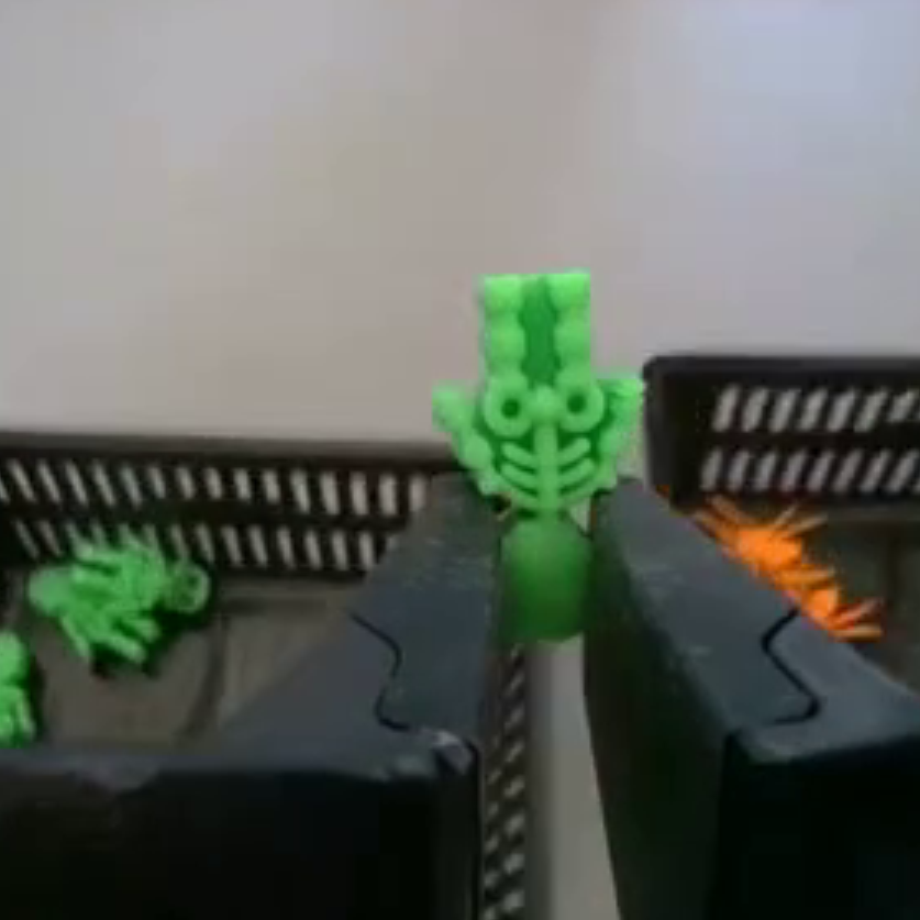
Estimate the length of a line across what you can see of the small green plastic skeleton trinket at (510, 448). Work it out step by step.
True span ~ 1.7 cm
Endpoints: (445, 431), (617, 477)
Span in the image = sqrt((617 - 445)**2 + (477 - 431)**2) = 178 px
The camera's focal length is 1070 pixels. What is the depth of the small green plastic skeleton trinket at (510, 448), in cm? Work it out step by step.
Depth = focal length * true span / span in the image = 1070 * 1.7 / 178 = 10.2 cm
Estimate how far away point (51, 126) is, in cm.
40.4
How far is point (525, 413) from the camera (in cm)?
9.9
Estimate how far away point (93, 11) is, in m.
0.443
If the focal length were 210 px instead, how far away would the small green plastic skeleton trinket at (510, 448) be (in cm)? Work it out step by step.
Depth = focal length * true span / span in the image = 210 * 1.7 / 178 = 2.0 cm
